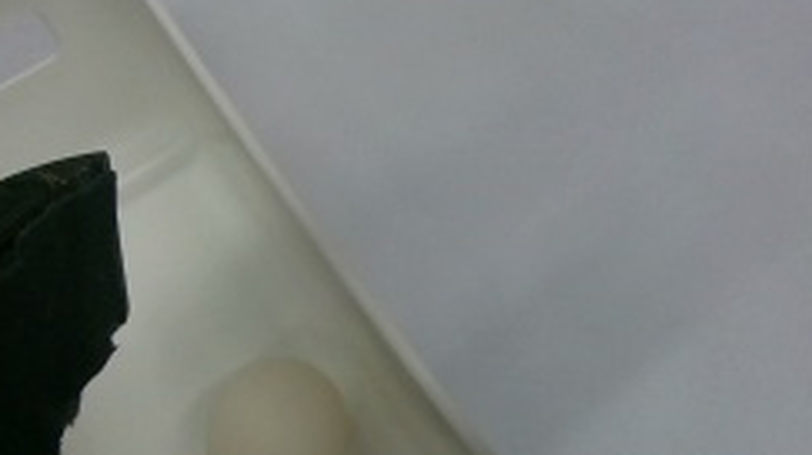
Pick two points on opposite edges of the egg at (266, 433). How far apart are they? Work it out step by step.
Real size ≈ 4.4 cm
Endpoints: (208, 433), (349, 433)
Size in the image = 349 - 208 = 141 px
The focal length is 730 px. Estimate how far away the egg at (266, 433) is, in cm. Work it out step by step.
Depth = focal length * real size / size in the image = 730 * 4.4 / 141 = 22.8 cm
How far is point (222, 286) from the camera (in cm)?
25.3
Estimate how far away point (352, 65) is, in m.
0.30
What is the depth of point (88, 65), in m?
0.25
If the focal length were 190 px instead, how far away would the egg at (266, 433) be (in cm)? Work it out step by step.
Depth = focal length * real size / size in the image = 190 * 4.4 / 141 = 5.9 cm
